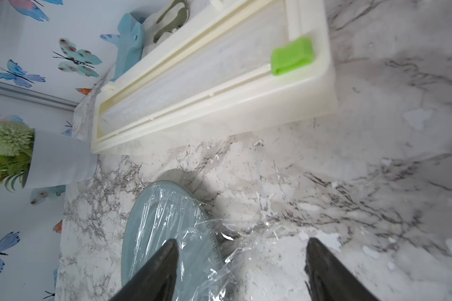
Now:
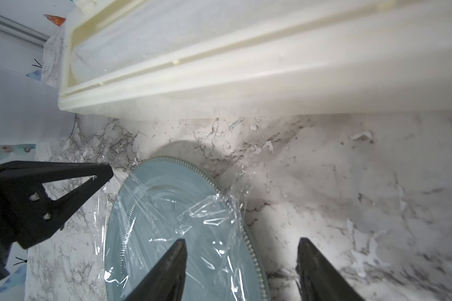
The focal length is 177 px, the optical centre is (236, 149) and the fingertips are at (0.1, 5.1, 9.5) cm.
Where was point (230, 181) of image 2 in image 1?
[198, 184]
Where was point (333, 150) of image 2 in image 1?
[247, 153]
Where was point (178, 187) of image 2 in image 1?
[167, 199]
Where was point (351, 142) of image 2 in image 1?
[254, 147]
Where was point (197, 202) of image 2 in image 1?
[178, 206]
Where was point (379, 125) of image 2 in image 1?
[264, 135]
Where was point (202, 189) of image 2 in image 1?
[180, 196]
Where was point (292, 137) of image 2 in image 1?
[227, 149]
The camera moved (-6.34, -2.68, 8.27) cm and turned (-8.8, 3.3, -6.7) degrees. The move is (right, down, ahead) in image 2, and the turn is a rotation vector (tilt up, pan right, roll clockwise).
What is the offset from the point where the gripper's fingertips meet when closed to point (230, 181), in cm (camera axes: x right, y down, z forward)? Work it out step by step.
In image 1: (198, 184)
Lens distortion: small
Corrected for the turn = (198, 184) rotated by (8.8, -3.3, 6.7) degrees = (186, 152)
Disparity in x = 186 - 230 = -44 px
Pixels from centre = 186 - 236 = -50 px
Depth = (focal length * move right - pixels from centre * move ahead) / disparity = (177 * (-6.34) - (-50) * 8.27) / (-44) = (-1122.18 - (-413.5)) / (-44) = -708.68 / (-44) = 16.1 cm
Right of the camera: about -0.5 cm
Down from the camera: about 2.7 cm
From the fingertips = (right, down, depth) - fingertips = (-0.5, 2.7, 16.1) - (0.1, 5.1, 9.5) = (-0.6, -2.4, 6.6) cm
Would the fingertips close on that exact spot? no
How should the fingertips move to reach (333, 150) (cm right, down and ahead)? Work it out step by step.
In image 1: (247, 153)
Lens distortion: small
Corrected for the turn = (247, 153) rotated by (8.8, -3.3, 6.7) degrees = (238, 126)
Disparity in x = 238 - 333 = -95 px
Pixels from centre = 238 - 236 = 2 px
Depth = (focal length * move right - pixels from centre * move ahead) / disparity = (177 * (-6.34) - 2 * 8.27) / (-95) = (-1122.18 - 16.54) / (-95) = -1138.72 / (-95) = 12.0 cm
Right of the camera = (x - centre x) * depth / focal length = (333 - 236) * 12.0 / 177 = 6.6 cm
Down from the camera = (y - centre y) * depth / focal length = (150 - 149) * 12.0 / 177 = 0.1 cm
From the fingertips = (right, down, depth) - fingertips = (6.6, 0.1, 12.0) - (0.1, 5.1, 9.5) = (6.5, -5.0, 2.5) cm
Would the fingertips close on that exact spot? no
